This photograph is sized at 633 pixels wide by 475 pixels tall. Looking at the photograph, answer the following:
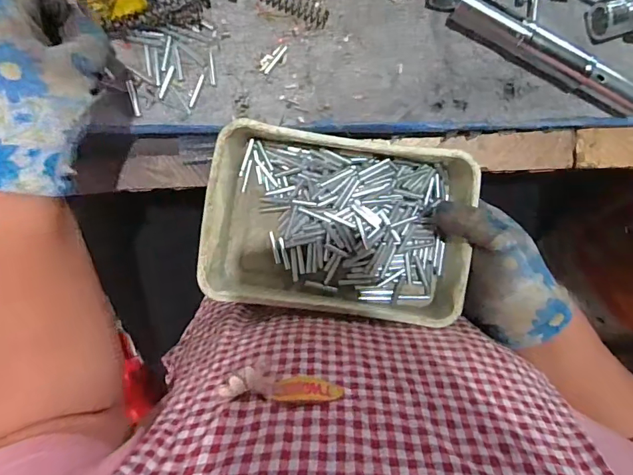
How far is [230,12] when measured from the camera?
363mm

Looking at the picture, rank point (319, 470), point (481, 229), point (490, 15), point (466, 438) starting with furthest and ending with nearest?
point (490, 15) → point (481, 229) → point (466, 438) → point (319, 470)

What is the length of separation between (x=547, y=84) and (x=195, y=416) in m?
0.373

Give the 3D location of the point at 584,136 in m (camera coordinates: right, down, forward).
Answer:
(0.240, -0.091, 0.377)

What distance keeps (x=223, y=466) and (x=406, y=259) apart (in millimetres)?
210

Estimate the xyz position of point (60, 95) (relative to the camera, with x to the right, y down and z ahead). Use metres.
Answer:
(-0.143, -0.080, 0.258)

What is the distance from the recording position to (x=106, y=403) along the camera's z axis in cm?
34.4

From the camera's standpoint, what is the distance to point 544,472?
22.7cm

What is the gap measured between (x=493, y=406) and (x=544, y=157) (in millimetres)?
232

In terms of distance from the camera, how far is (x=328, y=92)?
36.9 centimetres

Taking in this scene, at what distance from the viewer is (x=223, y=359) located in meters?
0.306

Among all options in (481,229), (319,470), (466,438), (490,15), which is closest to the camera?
(319,470)

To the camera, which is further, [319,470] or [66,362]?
[66,362]

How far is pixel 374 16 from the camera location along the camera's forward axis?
0.365m

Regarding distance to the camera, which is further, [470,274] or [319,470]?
[470,274]

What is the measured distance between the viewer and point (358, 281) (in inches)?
14.54

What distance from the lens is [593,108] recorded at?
375mm

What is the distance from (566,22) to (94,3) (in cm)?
39.2

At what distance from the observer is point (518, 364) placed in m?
0.308

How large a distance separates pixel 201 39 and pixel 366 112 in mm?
146

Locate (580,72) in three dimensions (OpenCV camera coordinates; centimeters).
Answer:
(21.7, -13.5, 34.6)

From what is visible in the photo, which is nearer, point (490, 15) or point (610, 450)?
point (610, 450)

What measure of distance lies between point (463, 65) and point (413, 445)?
0.988ft
